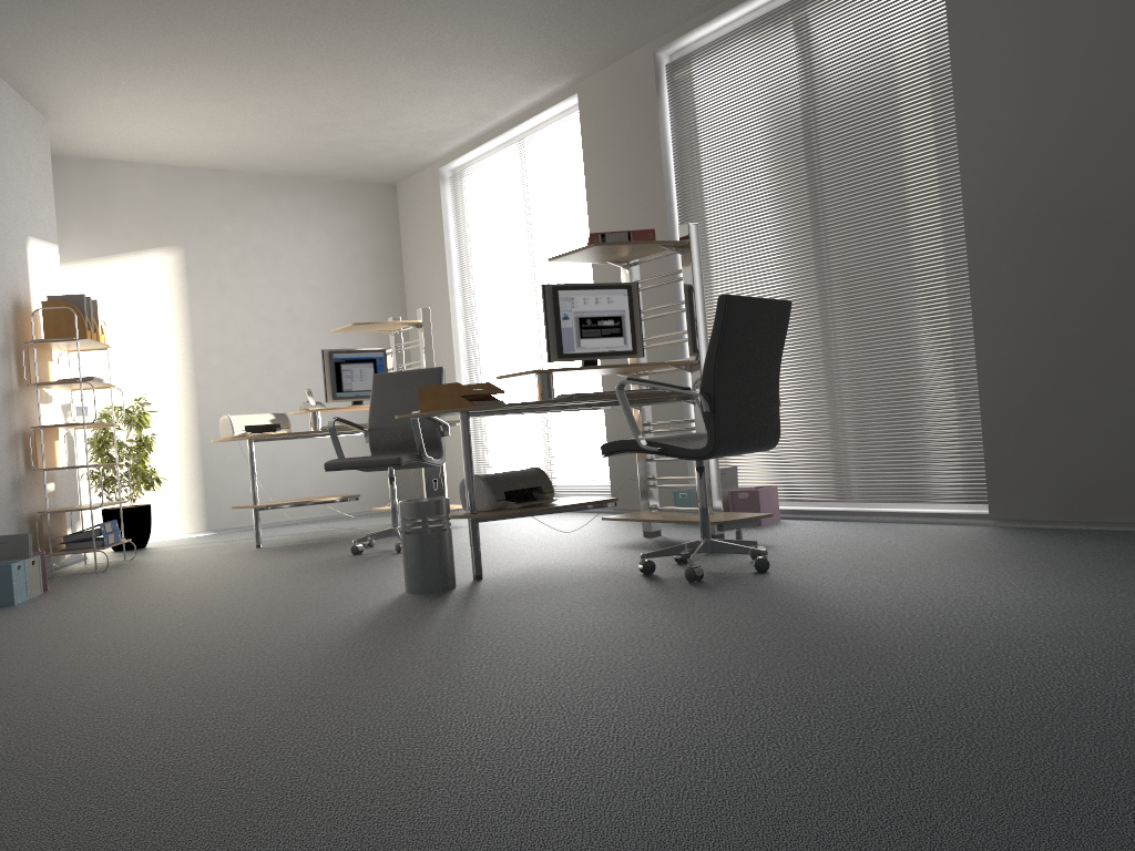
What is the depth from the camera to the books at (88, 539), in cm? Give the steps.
Edge pixels: (63, 542), (121, 537)
Real span across the line of sight: about 35.6 cm
Apparent span = sqrt((121 - 63)^2 + (542 - 537)^2) = 58 px
Focal length: about 980 px
Distance = focal length * real span / apparent span = 980 * 35.6 / 58 = 601.5 cm
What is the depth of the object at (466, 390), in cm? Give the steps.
Edge pixels: (418, 391), (503, 391)
Real span across the line of sight: about 37.7 cm
Apparent span = 503 - 418 = 85 px
Distance = focal length * real span / apparent span = 980 * 37.7 / 85 = 434.7 cm
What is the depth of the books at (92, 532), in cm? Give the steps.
Edge pixels: (64, 543), (119, 526)
Real span across the line of sight: about 35.4 cm
Apparent span = sqrt((119 - 64)^2 + (543 - 526)^2) = 58 px
Distance = focal length * real span / apparent span = 980 * 35.4 / 58 = 598.1 cm
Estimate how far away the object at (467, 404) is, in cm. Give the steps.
Edge pixels: (420, 411), (503, 402)
Real span across the line of sight: about 37.1 cm
Apparent span = sqrt((503 - 420)^2 + (411 - 402)^2) = 83 px
Distance = focal length * real span / apparent span = 980 * 37.1 / 83 = 438.0 cm
